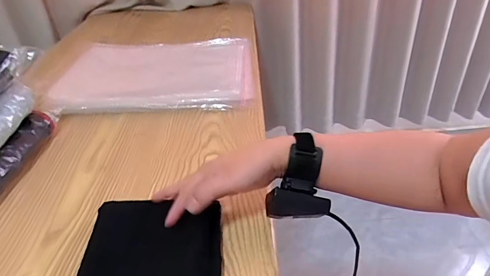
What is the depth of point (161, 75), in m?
0.74
